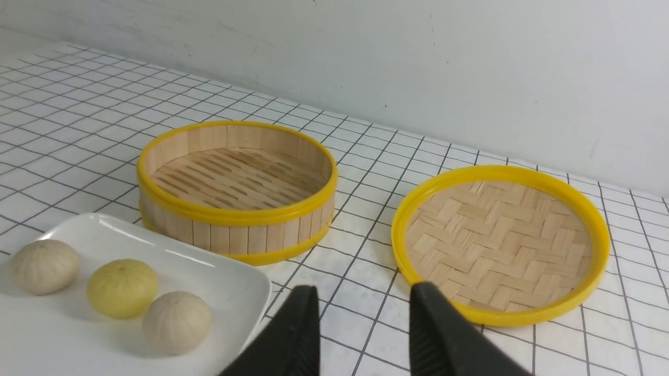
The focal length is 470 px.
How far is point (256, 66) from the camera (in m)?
0.914
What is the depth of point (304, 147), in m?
0.627
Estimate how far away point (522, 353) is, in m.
0.436
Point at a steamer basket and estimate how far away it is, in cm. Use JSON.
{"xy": [238, 176], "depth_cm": 59.6}
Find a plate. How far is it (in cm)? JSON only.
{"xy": [61, 340], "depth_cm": 38.4}
